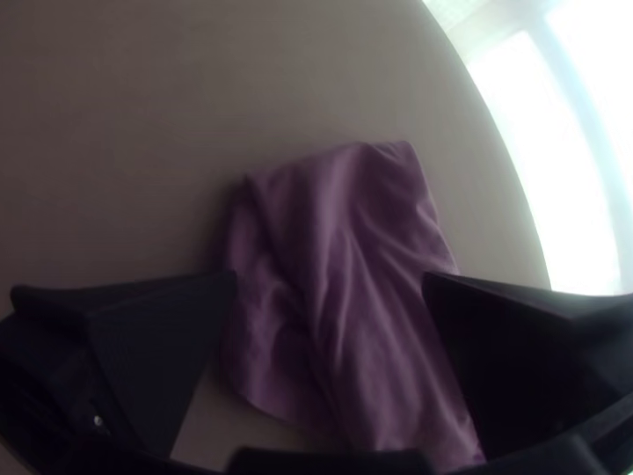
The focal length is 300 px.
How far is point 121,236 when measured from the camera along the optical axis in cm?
12.2

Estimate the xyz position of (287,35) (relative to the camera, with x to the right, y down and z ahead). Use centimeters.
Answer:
(-2.6, -16.2, 20.4)

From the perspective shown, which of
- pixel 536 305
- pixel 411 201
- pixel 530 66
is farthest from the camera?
pixel 530 66

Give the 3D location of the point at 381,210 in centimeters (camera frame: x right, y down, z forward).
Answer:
(3.5, -1.4, 16.3)

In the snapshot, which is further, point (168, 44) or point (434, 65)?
point (434, 65)

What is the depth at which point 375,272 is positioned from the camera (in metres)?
0.158

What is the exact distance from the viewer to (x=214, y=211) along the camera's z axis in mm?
150

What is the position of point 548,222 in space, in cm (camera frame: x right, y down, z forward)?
(46.0, -1.6, 47.4)

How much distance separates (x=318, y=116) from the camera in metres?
0.201

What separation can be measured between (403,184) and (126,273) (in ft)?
0.494

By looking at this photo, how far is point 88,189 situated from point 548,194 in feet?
2.200

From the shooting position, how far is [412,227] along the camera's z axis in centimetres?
16.4

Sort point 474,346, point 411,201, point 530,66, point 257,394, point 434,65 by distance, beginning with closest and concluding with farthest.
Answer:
point 474,346
point 257,394
point 411,201
point 434,65
point 530,66

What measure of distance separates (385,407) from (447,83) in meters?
0.377

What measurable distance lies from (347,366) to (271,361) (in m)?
0.036

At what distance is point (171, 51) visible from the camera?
0.150 metres

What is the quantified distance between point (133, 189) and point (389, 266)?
0.453 feet

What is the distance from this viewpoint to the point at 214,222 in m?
0.149

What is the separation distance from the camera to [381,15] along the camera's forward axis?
0.299 metres

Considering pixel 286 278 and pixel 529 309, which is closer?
pixel 529 309

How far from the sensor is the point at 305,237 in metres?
0.142

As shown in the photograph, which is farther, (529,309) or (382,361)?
(382,361)

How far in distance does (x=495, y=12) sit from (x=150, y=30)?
0.653m
